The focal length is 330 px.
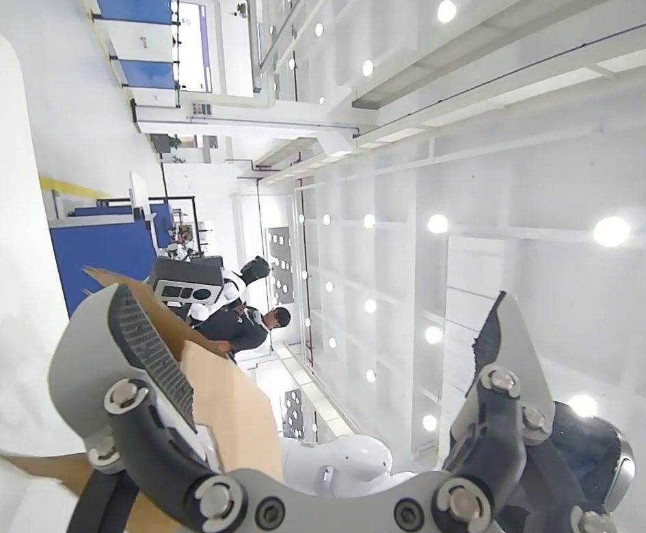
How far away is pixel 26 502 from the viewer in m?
0.36

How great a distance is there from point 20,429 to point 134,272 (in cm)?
79.2

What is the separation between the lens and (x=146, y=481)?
0.06 metres

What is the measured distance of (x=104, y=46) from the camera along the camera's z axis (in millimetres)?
4290

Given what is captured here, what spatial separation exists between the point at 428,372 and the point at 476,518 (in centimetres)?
605.1

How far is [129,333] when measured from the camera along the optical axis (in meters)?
0.09

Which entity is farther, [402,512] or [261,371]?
[261,371]

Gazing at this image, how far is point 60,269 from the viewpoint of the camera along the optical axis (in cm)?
103.7

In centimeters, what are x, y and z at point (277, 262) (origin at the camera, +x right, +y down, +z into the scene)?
(-100.9, -7.8, 733.4)

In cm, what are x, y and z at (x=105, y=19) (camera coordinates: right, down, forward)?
(-257.3, -292.4, 390.6)

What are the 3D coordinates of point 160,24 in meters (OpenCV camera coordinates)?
(-2.021, -2.998, 4.143)

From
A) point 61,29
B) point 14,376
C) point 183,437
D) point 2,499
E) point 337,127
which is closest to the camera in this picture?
point 183,437

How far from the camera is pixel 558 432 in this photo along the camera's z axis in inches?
18.91

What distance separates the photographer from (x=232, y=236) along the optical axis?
274.52 inches

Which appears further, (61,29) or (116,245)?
(61,29)

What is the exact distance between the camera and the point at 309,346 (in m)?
7.59

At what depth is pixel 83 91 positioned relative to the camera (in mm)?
3401

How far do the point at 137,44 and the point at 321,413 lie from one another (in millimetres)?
6962

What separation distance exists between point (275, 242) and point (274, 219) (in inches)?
20.61

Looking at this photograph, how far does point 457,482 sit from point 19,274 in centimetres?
61.4

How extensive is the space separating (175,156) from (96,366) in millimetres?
7388

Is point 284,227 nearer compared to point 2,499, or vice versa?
point 2,499

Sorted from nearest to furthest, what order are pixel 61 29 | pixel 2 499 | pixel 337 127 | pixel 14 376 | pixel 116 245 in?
pixel 2 499, pixel 14 376, pixel 116 245, pixel 61 29, pixel 337 127
